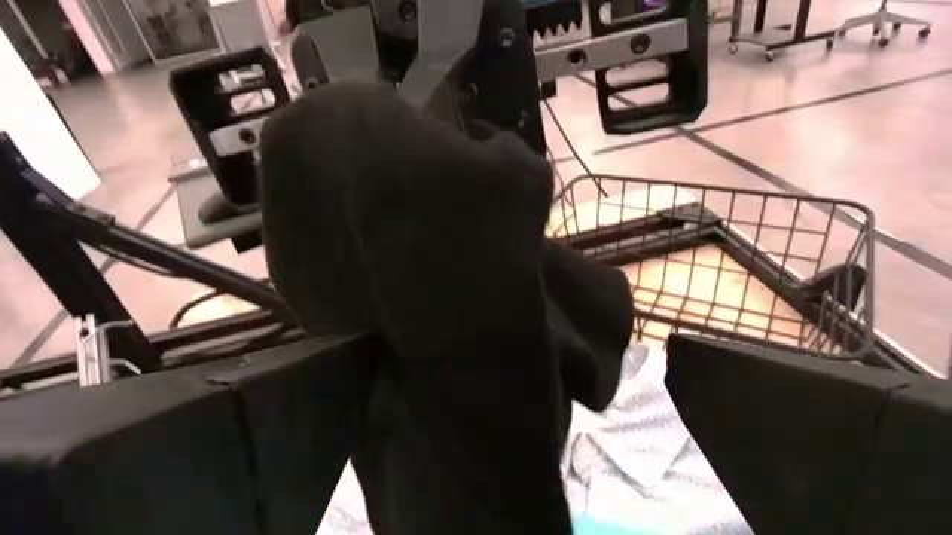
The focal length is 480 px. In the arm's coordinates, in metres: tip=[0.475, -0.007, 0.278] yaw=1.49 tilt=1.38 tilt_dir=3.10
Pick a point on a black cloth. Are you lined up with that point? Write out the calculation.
Black cloth: pixel (432, 297)
Going straight down, the gripper lands at: (525, 352)
Gap right in the image ≈ -0.017 m
Gap up in the image ≈ -0.005 m (as if seen from straight overhead; perspective puts the point's pixel above the landing spot)
Image right, in the arm's axes = (cos(yaw), sin(yaw)) = (cos(1.49), sin(1.49)) = (0.081, 0.997)
Image up, in the arm's axes = (-sin(yaw), cos(yaw)) = (-0.997, 0.081)
Move = gap right × image right + gap up × image up = -0.017 × (0.081, 0.997) + (-0.005) × (-0.997, 0.081) = (0.004, -0.017) m
Goal = tip + move = (0.475, -0.007) + (0.004, -0.017) = (0.479, -0.024) m
Distance to move = √(0.004² + (-0.017)²) = 0.017 m
Lined up (within 0.02 m)? 0.017 < 0.02, so yes
